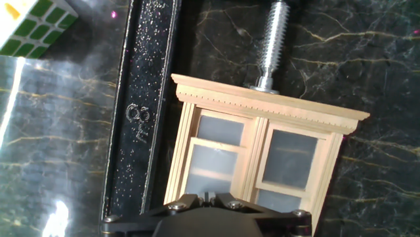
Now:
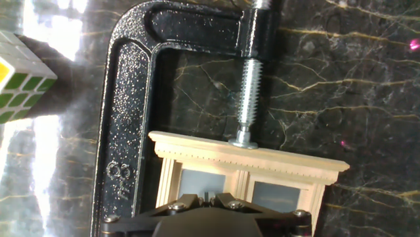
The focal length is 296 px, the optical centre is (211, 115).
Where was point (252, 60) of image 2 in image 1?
[280, 3]
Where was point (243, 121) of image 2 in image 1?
[267, 66]
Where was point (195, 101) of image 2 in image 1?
[217, 47]
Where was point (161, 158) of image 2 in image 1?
[181, 103]
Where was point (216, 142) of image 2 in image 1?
[238, 87]
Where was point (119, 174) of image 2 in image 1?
[138, 117]
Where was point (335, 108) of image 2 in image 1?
[356, 60]
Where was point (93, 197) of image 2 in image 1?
[111, 139]
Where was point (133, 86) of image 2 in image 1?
[156, 27]
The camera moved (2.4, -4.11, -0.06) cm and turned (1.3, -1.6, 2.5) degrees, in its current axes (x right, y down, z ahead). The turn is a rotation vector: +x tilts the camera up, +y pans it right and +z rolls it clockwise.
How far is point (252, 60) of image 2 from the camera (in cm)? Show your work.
Same point in image 1: (280, 3)
Lens distortion: small
Corrected for the turn = (280, 3) rotated by (-1.3, 1.6, -2.5) degrees = (283, 7)
Disparity in y = 7 - 60 = -53 px
Pixels from centre = 7 - 115 = -108 px
Depth = (focal length * move down - pixels from centre * move ahead) / disparity = (296 * (-4.11) - (-108) * (-0.06)) / (-53) = (-1216.56 - 6.48) / (-53) = -1223.04 / (-53) = 23.1 cm
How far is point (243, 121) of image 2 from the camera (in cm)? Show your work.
Same point in image 1: (267, 66)
Lens distortion: small
Corrected for the turn = (267, 66) rotated by (-1.3, 1.6, -2.5) degrees = (273, 70)
Disparity in y = 70 - 121 = -51 px
Pixels from centre = 70 - 115 = -45 px
Depth = (focal length * move down - pixels from centre * move ahead) / disparity = (296 * (-4.11) - (-45) * (-0.06)) / (-51) = (-1216.56 - 2.7) / (-51) = -1219.26 / (-51) = 23.9 cm
